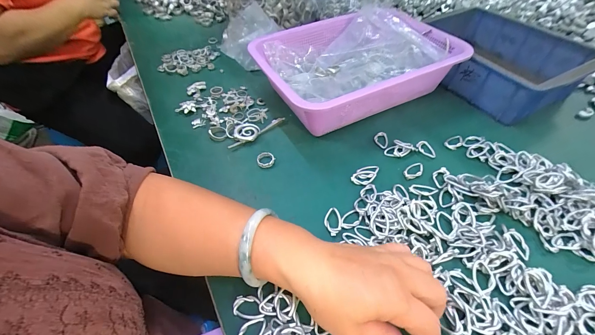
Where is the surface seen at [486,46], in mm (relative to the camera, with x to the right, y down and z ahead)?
(385, -245, 533)

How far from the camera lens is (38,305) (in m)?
0.145

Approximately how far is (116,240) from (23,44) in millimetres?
628

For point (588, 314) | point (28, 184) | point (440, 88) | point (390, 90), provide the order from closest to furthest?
point (28, 184), point (588, 314), point (390, 90), point (440, 88)

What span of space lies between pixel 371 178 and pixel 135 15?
32.14 inches

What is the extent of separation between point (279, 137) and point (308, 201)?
0.406ft

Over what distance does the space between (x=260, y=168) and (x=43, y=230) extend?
221mm

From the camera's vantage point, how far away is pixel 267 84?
0.486m

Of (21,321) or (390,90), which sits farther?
(390,90)

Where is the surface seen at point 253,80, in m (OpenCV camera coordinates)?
(-0.085, -0.169, 0.510)

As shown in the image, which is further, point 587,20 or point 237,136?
point 587,20

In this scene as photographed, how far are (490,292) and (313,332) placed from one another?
0.558 feet

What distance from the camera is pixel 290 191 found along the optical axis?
0.342 m

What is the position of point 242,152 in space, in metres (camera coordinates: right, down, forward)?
(-0.079, -0.022, 0.376)

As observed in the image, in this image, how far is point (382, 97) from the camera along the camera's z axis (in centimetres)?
37.2

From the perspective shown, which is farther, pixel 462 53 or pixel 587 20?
pixel 587 20

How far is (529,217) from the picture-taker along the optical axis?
11.18 inches

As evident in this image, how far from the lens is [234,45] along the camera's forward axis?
19.94 inches

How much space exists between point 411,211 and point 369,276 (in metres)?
0.130

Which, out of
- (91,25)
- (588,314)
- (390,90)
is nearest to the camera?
(588,314)

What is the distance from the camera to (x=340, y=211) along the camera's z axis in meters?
0.312

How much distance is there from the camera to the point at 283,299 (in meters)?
0.250

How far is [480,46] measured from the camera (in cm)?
53.9
